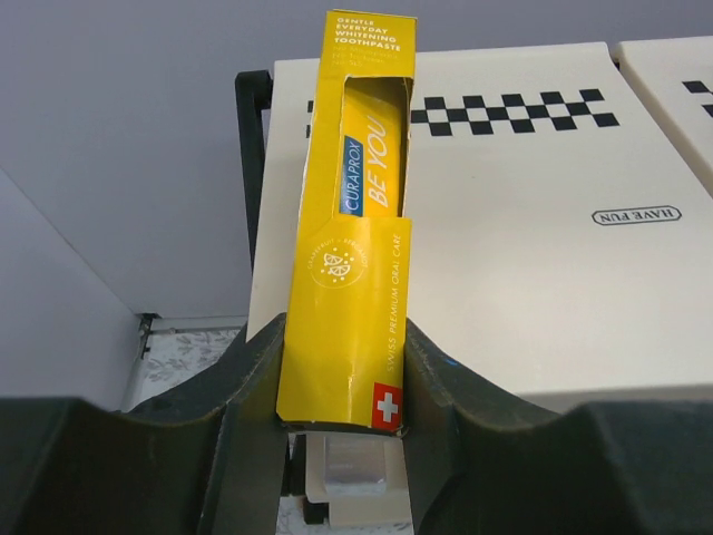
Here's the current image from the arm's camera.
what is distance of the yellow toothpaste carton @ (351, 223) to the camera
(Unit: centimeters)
~13.0 centimeters
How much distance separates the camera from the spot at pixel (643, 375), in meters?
~0.165 meters
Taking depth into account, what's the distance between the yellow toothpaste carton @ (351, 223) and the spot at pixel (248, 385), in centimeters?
~6.1 centimeters
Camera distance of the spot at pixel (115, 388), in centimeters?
~62.8 centimeters
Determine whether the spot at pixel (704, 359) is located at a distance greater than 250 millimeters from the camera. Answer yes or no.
No
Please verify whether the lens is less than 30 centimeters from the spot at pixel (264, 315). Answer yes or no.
Yes
